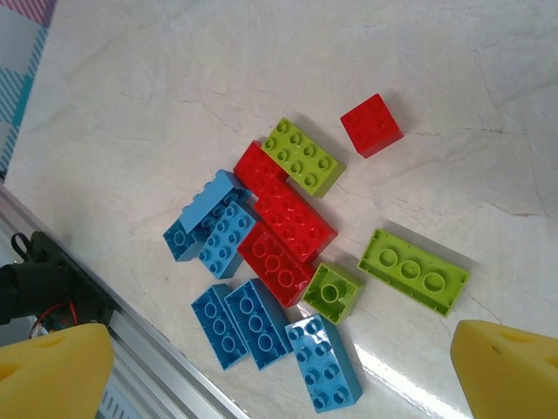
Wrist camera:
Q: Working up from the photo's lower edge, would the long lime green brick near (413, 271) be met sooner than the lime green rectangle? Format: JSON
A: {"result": "yes"}
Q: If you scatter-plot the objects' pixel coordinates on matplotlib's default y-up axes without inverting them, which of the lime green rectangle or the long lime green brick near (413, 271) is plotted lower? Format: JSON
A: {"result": "the lime green rectangle"}
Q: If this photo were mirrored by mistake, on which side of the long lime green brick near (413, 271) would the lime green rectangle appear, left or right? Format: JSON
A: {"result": "right"}
